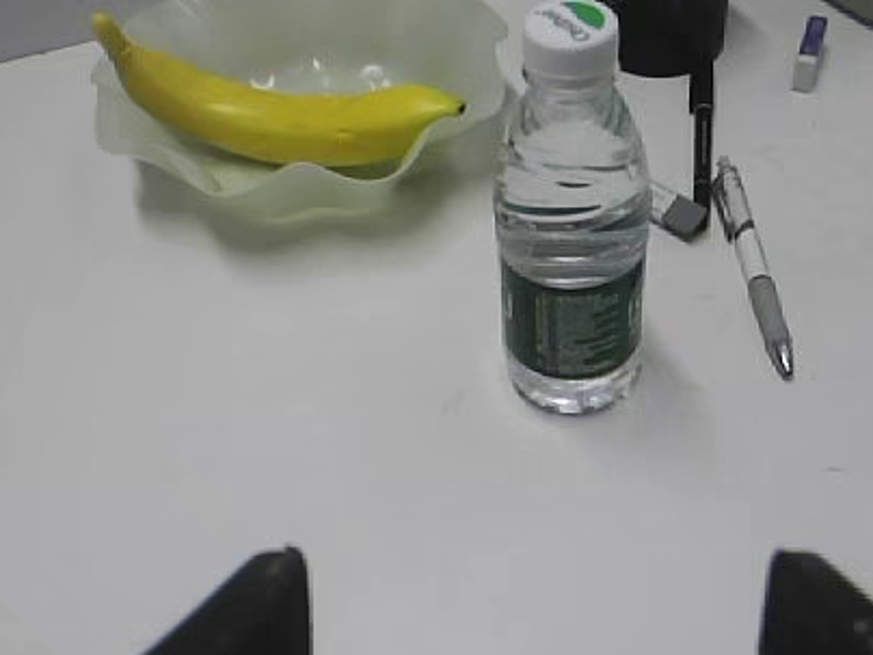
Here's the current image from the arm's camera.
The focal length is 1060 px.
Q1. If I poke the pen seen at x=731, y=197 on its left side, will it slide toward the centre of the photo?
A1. No

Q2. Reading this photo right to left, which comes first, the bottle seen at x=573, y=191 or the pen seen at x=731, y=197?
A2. The pen

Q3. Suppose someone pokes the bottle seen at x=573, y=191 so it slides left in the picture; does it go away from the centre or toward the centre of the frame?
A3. Toward the centre

